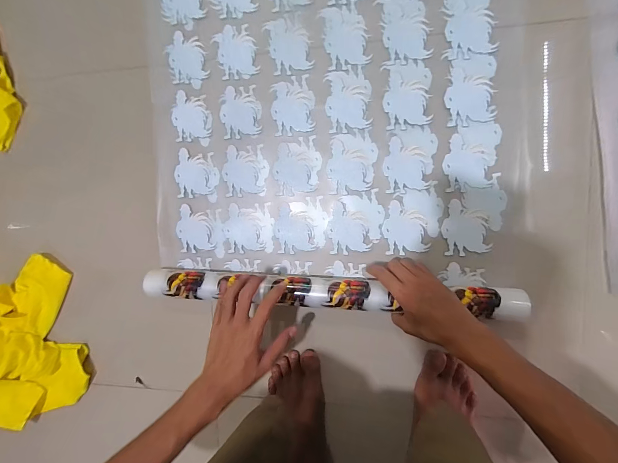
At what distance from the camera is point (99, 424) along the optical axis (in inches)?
55.31

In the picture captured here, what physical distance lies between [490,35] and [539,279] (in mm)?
375

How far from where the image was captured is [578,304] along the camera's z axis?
45.5cm

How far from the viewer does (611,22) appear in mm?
422

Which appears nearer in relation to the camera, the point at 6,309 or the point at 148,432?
the point at 148,432

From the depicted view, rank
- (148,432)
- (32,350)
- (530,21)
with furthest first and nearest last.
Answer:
(32,350) > (530,21) > (148,432)

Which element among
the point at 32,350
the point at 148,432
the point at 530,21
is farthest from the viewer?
the point at 32,350

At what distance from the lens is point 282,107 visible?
1.661ft

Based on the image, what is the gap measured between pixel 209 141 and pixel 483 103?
0.448 meters

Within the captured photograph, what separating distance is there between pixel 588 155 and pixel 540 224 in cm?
11.5

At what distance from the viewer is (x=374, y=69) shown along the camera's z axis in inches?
18.85

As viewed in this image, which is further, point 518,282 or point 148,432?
point 518,282

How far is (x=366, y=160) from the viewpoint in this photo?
0.488 metres

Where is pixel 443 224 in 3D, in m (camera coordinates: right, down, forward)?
(0.212, -0.012, 0.476)

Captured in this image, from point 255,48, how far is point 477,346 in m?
0.554

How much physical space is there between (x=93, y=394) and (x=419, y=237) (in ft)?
5.683

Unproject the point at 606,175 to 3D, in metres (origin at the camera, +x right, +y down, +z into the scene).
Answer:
(0.429, -0.080, 0.435)

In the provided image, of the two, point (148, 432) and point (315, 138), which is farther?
point (315, 138)

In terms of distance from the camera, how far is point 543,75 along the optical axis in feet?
1.429

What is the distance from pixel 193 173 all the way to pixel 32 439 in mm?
1545

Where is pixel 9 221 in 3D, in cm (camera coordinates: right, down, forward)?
(-68.2, -2.4, 68.7)

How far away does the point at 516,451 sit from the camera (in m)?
0.491

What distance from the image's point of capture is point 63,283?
1.956ft
